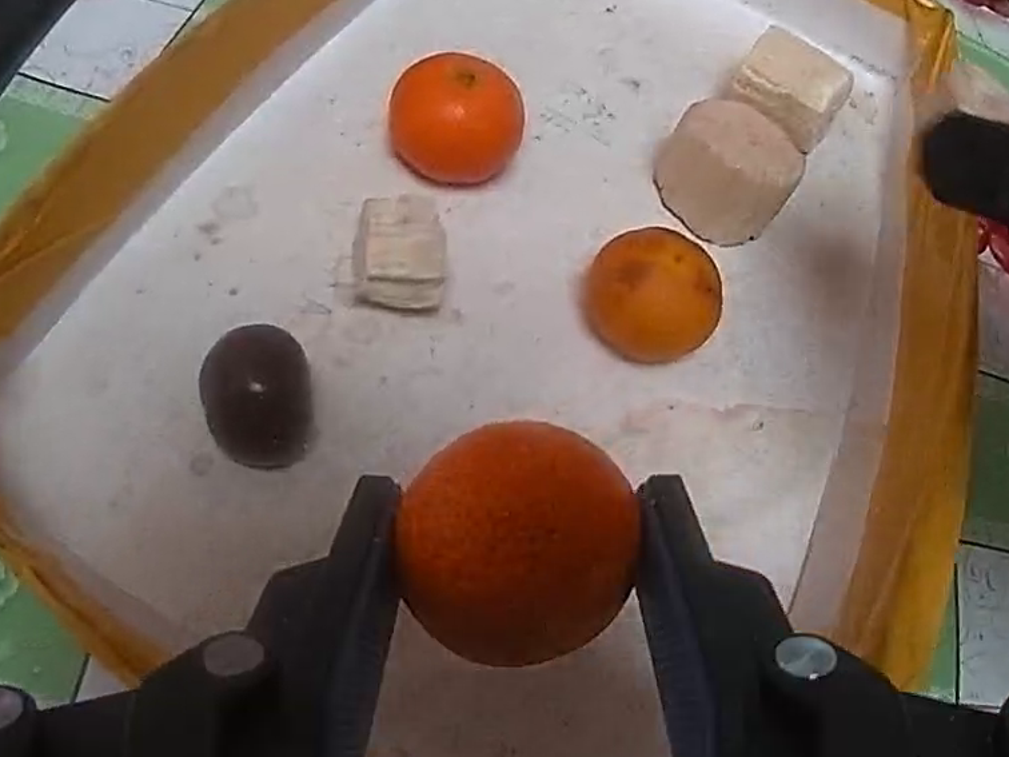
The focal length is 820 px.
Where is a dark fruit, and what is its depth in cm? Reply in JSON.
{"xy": [256, 377], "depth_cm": 15.2}
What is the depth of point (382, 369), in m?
0.182
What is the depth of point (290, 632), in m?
0.082
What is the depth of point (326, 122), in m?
0.219
